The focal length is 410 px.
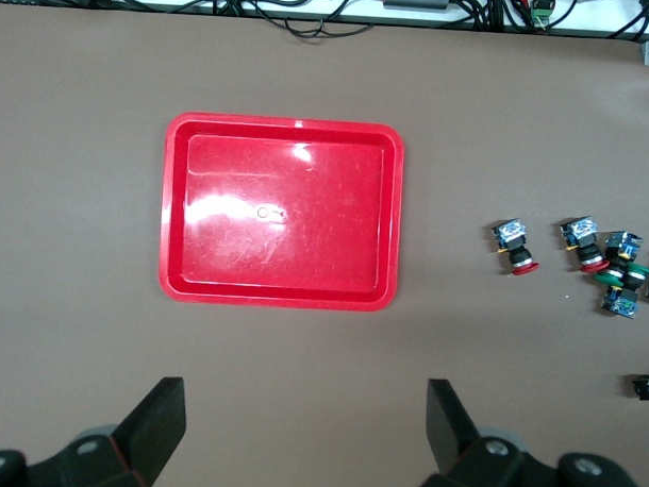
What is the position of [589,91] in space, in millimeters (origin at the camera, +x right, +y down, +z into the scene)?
(402, -229, 614)

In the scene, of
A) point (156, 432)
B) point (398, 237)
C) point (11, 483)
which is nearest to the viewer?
point (11, 483)

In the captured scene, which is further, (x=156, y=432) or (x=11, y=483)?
(x=156, y=432)

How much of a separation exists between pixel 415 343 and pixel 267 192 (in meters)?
0.312

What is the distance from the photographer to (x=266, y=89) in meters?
0.606

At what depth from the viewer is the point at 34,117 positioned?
0.599 metres

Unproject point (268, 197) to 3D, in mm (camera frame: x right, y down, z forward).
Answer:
(-81, -67, 603)

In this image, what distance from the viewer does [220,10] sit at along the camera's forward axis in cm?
60.6

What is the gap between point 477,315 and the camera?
0.612 m

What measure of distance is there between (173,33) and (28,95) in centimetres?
22.7

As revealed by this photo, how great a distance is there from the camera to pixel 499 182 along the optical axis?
0.612m

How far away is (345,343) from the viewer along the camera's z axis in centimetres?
60.8

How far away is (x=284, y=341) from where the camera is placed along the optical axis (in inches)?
23.84

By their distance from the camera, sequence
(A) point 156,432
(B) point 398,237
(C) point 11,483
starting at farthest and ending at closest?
(B) point 398,237
(A) point 156,432
(C) point 11,483

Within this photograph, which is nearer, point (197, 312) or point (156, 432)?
point (156, 432)

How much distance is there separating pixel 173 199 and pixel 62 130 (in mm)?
198

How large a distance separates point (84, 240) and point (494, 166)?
2.008ft

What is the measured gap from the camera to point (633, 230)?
0.615 meters

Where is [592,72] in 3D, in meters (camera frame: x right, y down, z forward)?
(0.405, -0.258, 0.614)

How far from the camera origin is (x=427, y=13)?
60.8 cm

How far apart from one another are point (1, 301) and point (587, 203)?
87.8cm

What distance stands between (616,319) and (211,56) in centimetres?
72.4
